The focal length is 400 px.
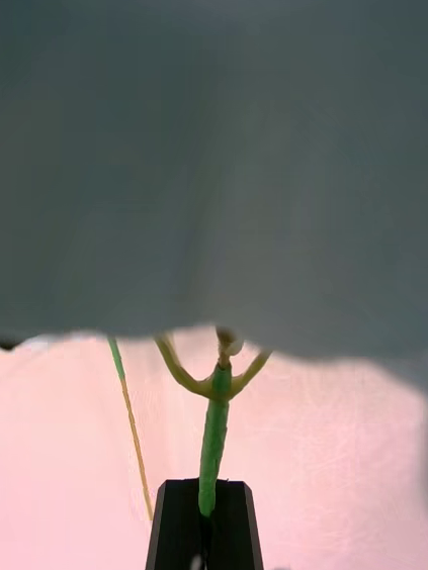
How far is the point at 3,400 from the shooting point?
270 millimetres

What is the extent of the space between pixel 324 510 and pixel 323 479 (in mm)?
21

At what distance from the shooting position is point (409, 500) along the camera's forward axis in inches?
9.36

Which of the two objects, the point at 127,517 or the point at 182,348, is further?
the point at 127,517

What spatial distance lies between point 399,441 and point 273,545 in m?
0.106

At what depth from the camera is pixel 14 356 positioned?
0.266 m

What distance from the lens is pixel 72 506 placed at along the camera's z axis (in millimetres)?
270

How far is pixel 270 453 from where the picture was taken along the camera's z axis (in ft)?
0.811

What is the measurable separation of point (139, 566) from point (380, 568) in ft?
0.522

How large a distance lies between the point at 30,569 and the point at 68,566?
0.030 metres

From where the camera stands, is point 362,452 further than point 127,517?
No

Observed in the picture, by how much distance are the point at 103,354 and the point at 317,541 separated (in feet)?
0.597

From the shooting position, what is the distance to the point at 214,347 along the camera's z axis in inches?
9.44

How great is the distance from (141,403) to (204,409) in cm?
4.2

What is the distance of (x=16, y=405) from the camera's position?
269mm

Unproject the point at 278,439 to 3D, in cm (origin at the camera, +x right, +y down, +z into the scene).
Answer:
(4.0, 9.7, 24.6)

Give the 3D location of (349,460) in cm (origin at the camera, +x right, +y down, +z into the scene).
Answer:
(8.3, 10.8, 24.1)

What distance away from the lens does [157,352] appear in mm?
246

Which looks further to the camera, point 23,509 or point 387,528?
point 23,509

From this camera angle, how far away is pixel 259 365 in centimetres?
24.2

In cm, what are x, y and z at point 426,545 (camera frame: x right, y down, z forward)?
(13.0, 16.0, 23.9)
